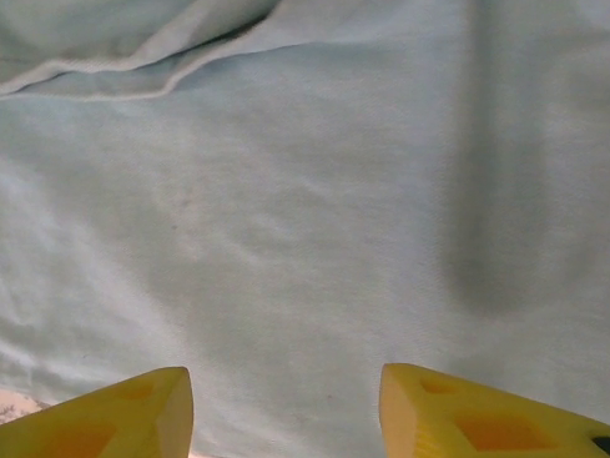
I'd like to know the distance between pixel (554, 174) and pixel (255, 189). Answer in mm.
approx 128 mm
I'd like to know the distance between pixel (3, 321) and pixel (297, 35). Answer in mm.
approx 287 mm
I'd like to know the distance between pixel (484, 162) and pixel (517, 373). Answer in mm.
approx 94 mm
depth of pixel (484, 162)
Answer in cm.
19.5 cm, roughly.
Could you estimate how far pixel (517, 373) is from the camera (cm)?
Depth: 21.7 cm.
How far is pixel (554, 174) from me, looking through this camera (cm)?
Around 18.8 cm.
